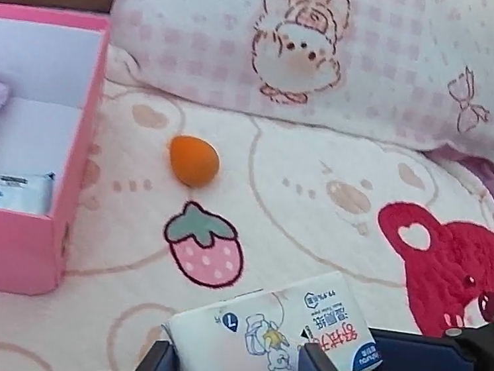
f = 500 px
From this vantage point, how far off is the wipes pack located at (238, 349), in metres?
0.16 metres
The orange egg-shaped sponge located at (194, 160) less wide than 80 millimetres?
Yes
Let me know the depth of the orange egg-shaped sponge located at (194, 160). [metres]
0.42 metres
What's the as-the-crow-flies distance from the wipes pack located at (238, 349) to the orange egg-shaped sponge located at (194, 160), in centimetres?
29 centimetres
